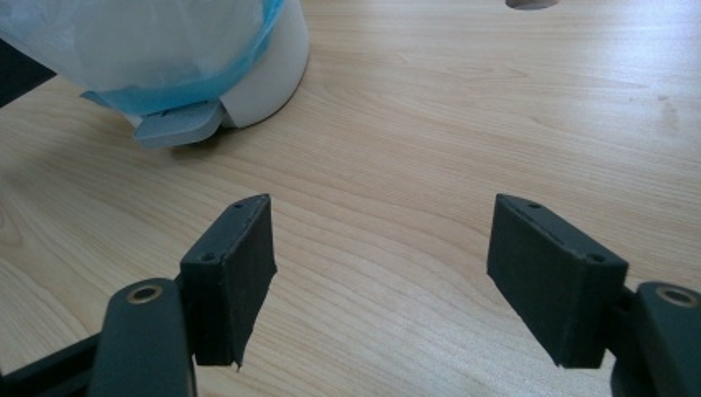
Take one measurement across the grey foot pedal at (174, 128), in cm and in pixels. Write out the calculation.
Actual span ≈ 6.7 cm
Endpoints: (135, 138), (223, 116)
Apparent span = √((223 − 135)² + (138 − 116)²) = 91 px
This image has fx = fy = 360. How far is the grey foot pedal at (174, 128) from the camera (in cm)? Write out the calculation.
Distance = focal length × actual span ÷ apparent span = 360 × 6.7 ÷ 91 = 26.5 cm
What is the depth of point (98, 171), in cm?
30.7
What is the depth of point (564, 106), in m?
0.24
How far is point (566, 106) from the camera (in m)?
0.23
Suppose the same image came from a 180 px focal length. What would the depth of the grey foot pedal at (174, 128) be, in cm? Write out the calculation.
Distance = focal length × actual span ÷ apparent span = 180 × 6.7 ÷ 91 = 13.3 cm
